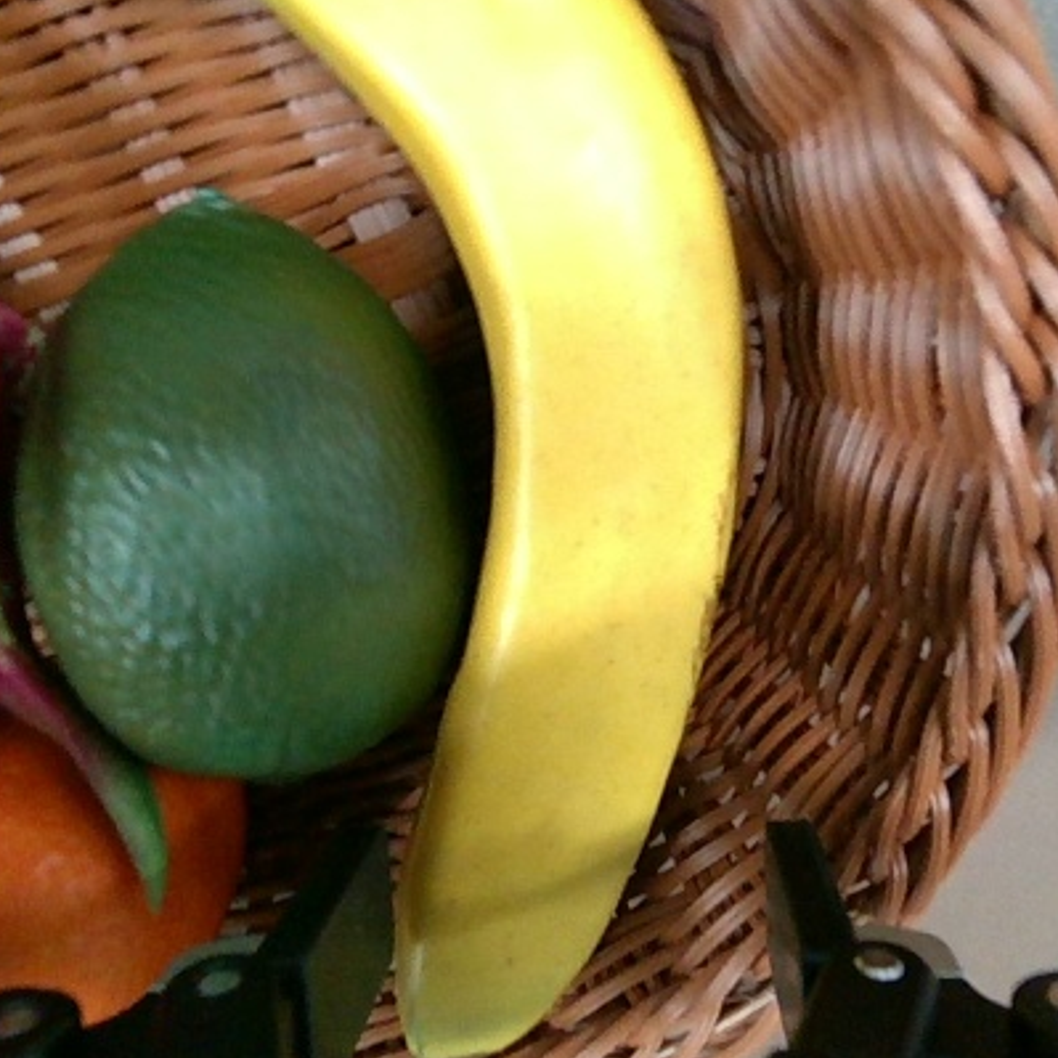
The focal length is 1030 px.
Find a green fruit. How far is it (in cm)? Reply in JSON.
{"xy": [247, 536], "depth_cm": 13.0}
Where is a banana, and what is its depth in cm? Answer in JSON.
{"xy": [460, 1], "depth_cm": 12.6}
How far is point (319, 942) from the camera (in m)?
0.123
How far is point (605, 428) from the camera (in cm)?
13.7
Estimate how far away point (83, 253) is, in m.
0.177
